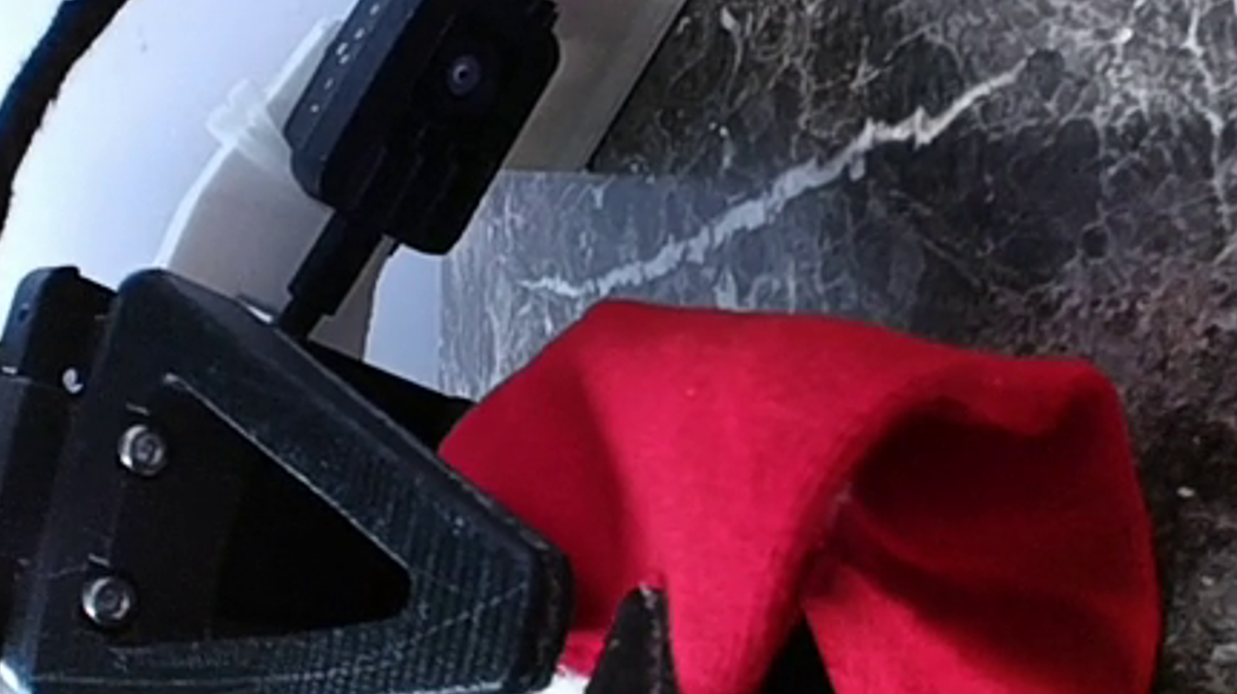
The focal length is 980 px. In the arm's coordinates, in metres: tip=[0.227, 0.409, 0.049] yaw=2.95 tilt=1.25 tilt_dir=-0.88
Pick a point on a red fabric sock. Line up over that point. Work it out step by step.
Red fabric sock: at (799, 474)
Spot straight below the gripper: (989, 560)
Gap right in the image ≈ 0.012 m (measured parallel to the ground, though from here the point appears left of the landing spot)
Gap up in the image ≈ 0.013 m
Image right, in the arm's axes = (cos(yaw), sin(yaw)) = (cos(2.95), sin(2.95)) = (-0.982, 0.190)
Image up, in the arm's axes = (-sin(yaw), cos(yaw)) = (-0.190, -0.982)
Move = gap right · image right + gap up · image up = 0.012 · (-0.982, 0.190) + 0.013 · (-0.190, -0.982) = (-0.014, -0.010) m
Target = tip + move = (0.227, 0.409) + (-0.014, -0.010) = (0.213, 0.399) m
Distance to move = √((-0.014)² + (-0.010)²) = 0.017 m
Already lined up (within 0.02 m)? 0.017 < 0.02, so yes
